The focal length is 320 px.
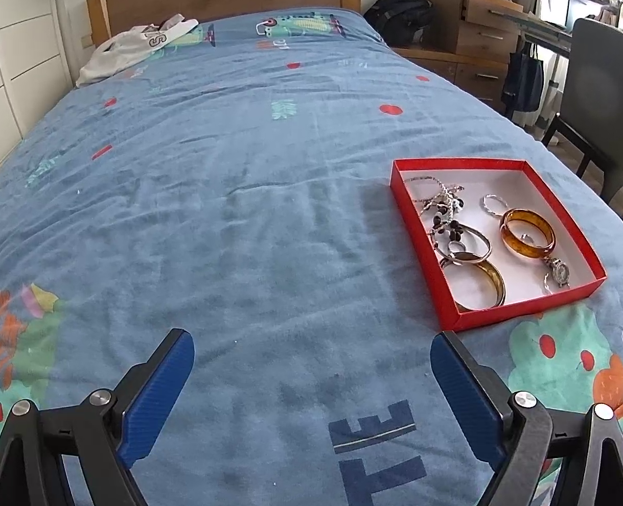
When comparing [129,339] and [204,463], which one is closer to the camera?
[204,463]

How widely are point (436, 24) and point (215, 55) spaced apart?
1356mm

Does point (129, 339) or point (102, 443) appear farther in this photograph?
point (129, 339)

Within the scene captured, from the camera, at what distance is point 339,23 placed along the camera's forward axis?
1.13 meters

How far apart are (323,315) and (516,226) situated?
26.0 cm

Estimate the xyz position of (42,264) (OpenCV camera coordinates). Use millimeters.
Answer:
(-346, 17, 295)

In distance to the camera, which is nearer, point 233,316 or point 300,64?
point 233,316

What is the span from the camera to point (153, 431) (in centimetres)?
7.1

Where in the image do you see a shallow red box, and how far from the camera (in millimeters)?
[525, 304], 224 millimeters

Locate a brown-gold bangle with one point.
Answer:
(477, 283)

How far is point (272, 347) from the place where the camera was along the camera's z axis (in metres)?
0.24

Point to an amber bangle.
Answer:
(528, 235)

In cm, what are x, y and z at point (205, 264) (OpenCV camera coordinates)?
(-10.4, 1.2, 29.6)

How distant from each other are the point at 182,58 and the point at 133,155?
0.80 metres

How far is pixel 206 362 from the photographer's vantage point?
0.761 feet

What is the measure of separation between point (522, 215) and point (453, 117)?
0.943ft

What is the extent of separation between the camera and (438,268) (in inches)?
9.89

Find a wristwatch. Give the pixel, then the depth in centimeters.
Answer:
(559, 273), 26.3 centimeters

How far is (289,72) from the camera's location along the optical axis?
0.71m

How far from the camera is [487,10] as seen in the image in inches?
43.44

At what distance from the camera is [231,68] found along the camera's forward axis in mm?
776
